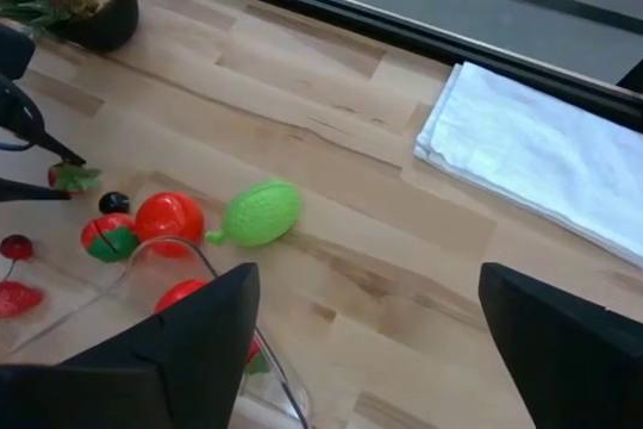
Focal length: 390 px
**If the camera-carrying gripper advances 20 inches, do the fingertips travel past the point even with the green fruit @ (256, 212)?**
Yes.

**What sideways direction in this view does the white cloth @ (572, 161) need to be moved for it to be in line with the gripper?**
Left.

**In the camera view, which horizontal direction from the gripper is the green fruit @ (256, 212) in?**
Left.

